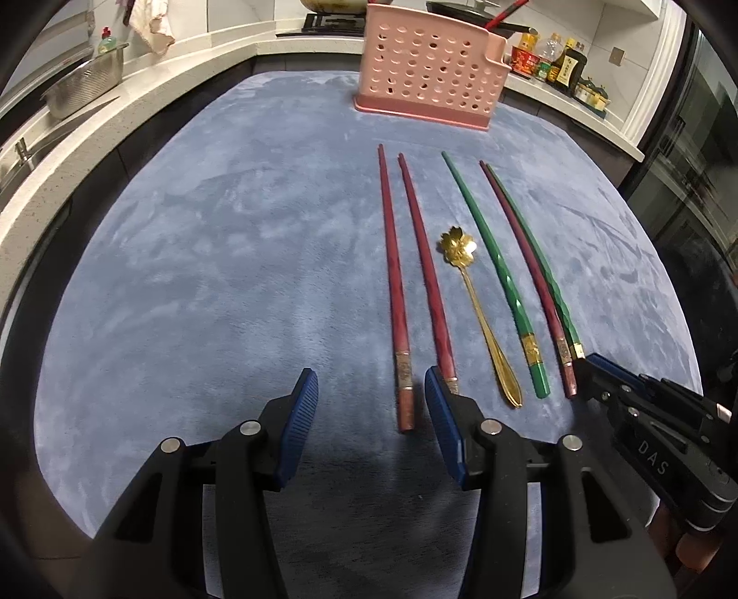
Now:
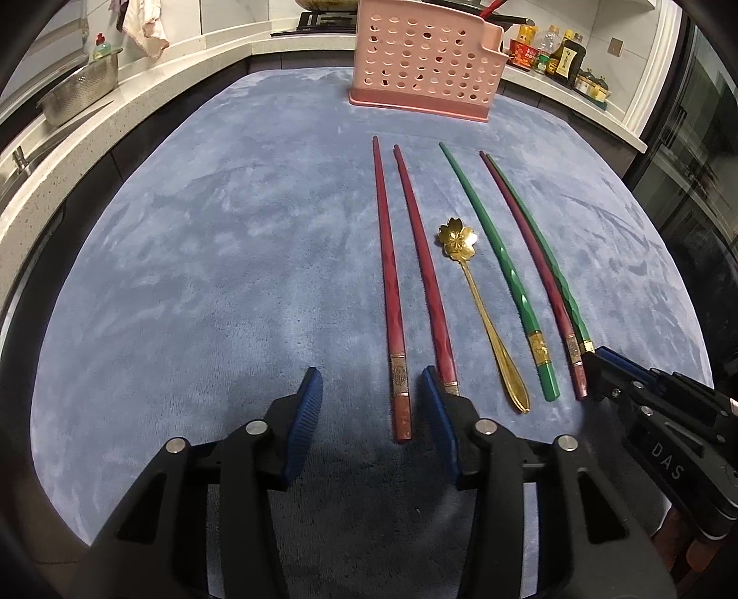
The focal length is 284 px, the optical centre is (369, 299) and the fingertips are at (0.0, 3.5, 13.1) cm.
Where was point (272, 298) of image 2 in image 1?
[285, 299]
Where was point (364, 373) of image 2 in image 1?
[371, 369]
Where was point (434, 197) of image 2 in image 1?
[437, 206]
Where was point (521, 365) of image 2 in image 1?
[515, 364]
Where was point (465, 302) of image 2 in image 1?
[464, 305]
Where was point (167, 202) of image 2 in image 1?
[178, 202]
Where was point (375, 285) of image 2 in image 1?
[381, 288]
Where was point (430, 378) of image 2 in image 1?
[434, 378]
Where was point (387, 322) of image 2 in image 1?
[393, 322]
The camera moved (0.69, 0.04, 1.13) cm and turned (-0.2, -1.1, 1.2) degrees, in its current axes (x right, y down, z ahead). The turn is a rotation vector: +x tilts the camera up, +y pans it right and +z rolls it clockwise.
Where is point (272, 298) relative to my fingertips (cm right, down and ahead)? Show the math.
Same point in image 1: (285, 299)
Lens distortion: small
Corrected for the turn = (285, 299) rotated by (0.2, 1.1, -1.2) degrees = (291, 300)
Shift in x = 291 - 272 = 19 px
Pixels from centre = 291 - 369 = -78 px
Depth = (focal length * move right - pixels from centre * move ahead) / shift = (284 * 0.69 - (-78) * 1.13) / 19 = (195.96 - (-88.14)) / 19 = 284.1 / 19 = 15.0 cm
Right of the camera ≈ -5.3 cm
Down from the camera ≈ 0.0 cm
From the fingertips = (right, down, depth) - fingertips = (-5.3, 0.0, 15.0) - (0.0, 3.5, 13.1) = (-5.3, -3.5, 1.9) cm
Would the fingertips close on that exact spot? no
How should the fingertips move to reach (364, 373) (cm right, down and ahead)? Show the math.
Same point in image 1: (371, 369)
Lens distortion: small
Corrected for the turn = (371, 369) rotated by (0.2, 1.1, -1.2) degrees = (378, 368)
Shift in x = 378 - 364 = 14 px
Pixels from centre = 378 - 369 = 9 px
Depth = (focal length * move right - pixels from centre * move ahead) / shift = (284 * 0.69 - 9 * 1.13) / 14 = (195.96 - 10.17) / 14 = 185.79 / 14 = 13.3 cm
Right of the camera = (x - centre x) * depth / focal length = (364 - 369) * 13.3 / 284 = -0.2 cm
Down from the camera = (y - centre y) * depth / focal length = (373 - 299) * 13.3 / 284 = 3.5 cm
From the fingertips = (right, down, depth) - fingertips = (-0.2, 3.5, 13.3) - (0.0, 3.5, 13.1) = (-0.2, 0.0, 0.2) cm
Would the fingertips close on that exact spot? yes
